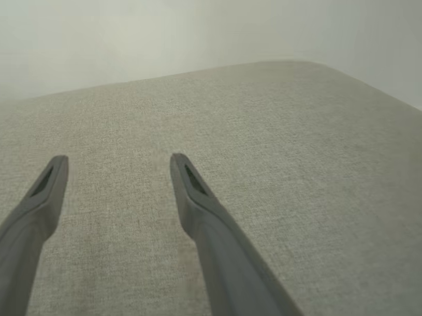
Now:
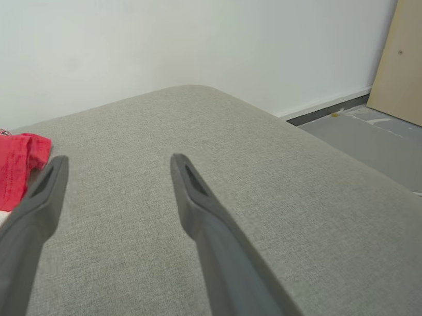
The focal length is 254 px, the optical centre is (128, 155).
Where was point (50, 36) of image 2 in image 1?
out of view
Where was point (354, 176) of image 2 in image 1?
out of view
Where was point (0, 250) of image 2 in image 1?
on the gripper
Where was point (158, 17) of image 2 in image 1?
out of view
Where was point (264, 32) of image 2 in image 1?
[399, 3]
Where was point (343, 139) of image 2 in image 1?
out of view
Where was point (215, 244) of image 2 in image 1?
on the gripper
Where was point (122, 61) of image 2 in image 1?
[207, 21]
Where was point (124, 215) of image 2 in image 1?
hidden
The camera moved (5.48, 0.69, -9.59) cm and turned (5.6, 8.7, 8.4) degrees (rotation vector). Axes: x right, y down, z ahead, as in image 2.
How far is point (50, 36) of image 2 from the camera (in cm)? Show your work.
Same point in image 1: out of view, so can't triangulate
Depth ≈ 56.1 cm
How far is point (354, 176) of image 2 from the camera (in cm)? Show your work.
Same point in image 1: out of view, so can't triangulate
Depth ≈ 23.2 cm
